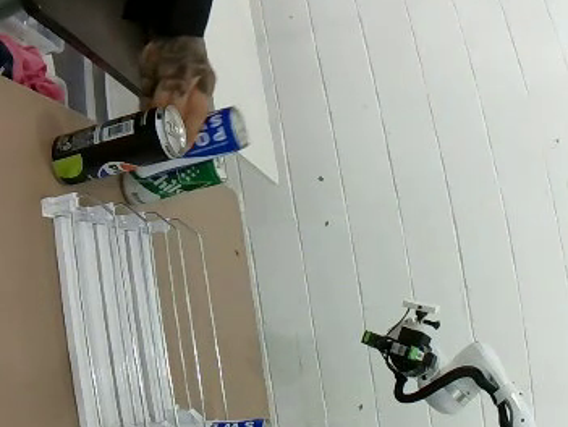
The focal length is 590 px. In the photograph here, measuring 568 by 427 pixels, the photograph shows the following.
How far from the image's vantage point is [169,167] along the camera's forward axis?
0.69 m

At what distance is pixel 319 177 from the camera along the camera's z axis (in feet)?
7.23

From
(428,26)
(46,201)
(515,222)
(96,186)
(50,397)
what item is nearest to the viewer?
(50,397)

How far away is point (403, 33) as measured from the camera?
7.305 ft

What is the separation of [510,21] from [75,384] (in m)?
2.17

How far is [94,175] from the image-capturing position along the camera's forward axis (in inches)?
23.19

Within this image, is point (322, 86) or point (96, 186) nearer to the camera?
point (96, 186)

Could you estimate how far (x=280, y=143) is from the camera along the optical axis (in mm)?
2255

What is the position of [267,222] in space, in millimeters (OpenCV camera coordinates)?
(-61, 33, 2215)

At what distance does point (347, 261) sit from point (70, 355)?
1.65m

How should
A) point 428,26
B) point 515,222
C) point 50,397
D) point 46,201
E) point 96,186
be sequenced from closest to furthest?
point 50,397, point 46,201, point 96,186, point 515,222, point 428,26

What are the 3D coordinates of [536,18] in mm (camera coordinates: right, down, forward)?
(1004, -803, 2125)

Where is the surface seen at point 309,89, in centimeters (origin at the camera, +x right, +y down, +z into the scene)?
(10.2, -48.7, 226.8)

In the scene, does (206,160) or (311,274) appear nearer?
(206,160)

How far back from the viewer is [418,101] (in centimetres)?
217.2

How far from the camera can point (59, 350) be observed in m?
0.53

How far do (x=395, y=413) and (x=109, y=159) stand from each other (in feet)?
5.71

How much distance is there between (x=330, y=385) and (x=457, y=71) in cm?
128.2

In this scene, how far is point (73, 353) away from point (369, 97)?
6.061ft

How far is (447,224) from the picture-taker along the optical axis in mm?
2076

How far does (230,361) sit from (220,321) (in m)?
0.08

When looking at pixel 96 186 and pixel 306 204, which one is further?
pixel 306 204

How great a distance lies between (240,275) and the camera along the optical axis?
1162 millimetres
